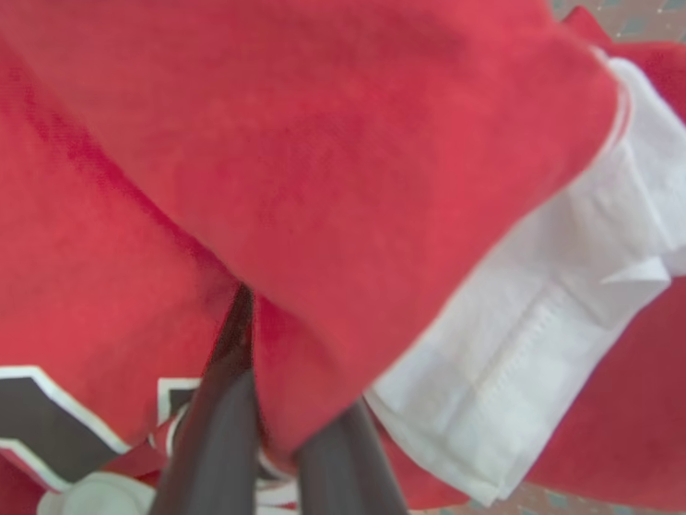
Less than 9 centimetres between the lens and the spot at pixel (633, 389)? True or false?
false
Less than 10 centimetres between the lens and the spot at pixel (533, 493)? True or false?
false
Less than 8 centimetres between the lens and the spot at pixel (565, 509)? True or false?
false
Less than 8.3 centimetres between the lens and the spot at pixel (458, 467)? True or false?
false
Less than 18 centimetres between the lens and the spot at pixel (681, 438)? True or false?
true
